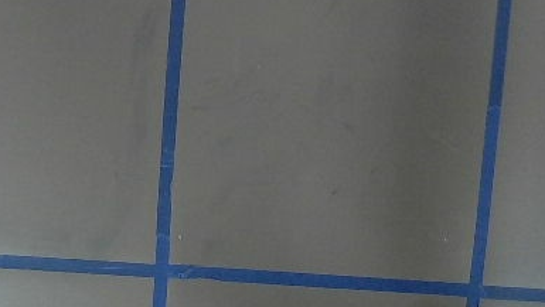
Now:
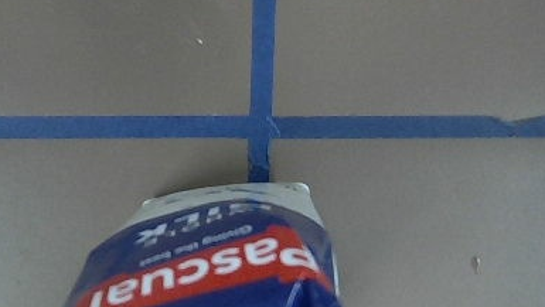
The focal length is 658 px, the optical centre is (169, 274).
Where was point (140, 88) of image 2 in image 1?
[407, 263]
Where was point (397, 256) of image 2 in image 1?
out of view
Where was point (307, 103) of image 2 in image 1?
[504, 279]
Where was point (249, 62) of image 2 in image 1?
[472, 253]
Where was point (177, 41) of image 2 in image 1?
[431, 239]
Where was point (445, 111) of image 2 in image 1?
out of view
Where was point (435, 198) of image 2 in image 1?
out of view
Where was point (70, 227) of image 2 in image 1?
out of view
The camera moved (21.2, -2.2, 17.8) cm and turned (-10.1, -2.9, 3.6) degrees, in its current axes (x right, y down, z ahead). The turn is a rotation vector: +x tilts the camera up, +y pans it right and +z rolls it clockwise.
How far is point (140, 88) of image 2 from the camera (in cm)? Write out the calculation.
Same point in image 1: (407, 263)
Lens distortion: small
Corrected for the turn = (407, 263) rotated by (10.1, 2.9, -3.6) degrees = (446, 127)
Shift in x = 446 - 140 = 306 px
Pixels from centre = 446 - 169 = 277 px
Depth = (focal length * move right - pixels from centre * move ahead) / shift = (658 * 21.2 - 277 * 17.8) / 306 = (13949.6 - 4930.6) / 306 = 9019 / 306 = 29.5 cm
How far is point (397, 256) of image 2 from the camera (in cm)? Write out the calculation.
Same point in image 1: out of view, so can't triangulate
Estimated depth: about 31.4 cm
